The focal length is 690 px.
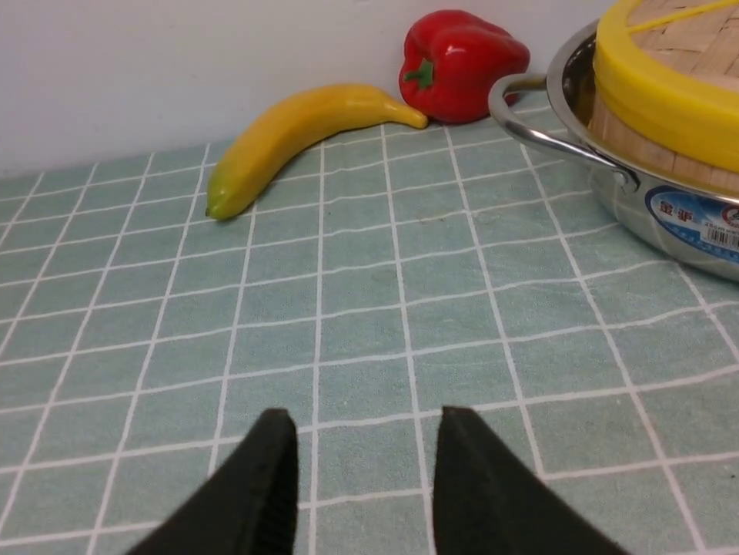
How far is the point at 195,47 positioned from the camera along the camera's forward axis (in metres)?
0.512

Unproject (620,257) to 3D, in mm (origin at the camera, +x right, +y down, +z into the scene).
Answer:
(135, -10, 378)

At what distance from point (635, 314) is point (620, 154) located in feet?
0.261

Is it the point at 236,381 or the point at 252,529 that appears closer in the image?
the point at 252,529

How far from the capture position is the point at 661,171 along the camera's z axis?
1.002ft

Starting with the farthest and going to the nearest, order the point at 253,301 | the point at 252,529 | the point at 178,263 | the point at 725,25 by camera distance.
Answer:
the point at 178,263 → the point at 253,301 → the point at 725,25 → the point at 252,529

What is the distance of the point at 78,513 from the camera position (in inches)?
11.69

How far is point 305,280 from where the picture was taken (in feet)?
1.318

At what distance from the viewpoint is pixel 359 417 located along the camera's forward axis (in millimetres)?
317

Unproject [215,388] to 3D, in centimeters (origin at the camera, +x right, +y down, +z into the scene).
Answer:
(-7.6, 5.5, 34.4)

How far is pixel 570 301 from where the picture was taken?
0.357 metres

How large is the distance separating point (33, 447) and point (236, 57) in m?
0.316

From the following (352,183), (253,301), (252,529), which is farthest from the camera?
(352,183)

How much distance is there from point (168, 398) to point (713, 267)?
0.273 metres

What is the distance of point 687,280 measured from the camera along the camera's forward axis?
1.171 ft

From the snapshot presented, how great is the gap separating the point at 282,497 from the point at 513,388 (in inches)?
9.26

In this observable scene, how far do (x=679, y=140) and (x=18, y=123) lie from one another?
1.568 ft

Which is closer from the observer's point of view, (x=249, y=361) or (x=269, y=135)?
(x=249, y=361)

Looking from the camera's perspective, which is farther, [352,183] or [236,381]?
[352,183]

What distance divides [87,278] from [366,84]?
0.828ft

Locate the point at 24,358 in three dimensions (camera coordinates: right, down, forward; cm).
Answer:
(-19.2, 4.5, 38.3)

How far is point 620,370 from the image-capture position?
0.318m

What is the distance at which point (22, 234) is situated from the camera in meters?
0.488
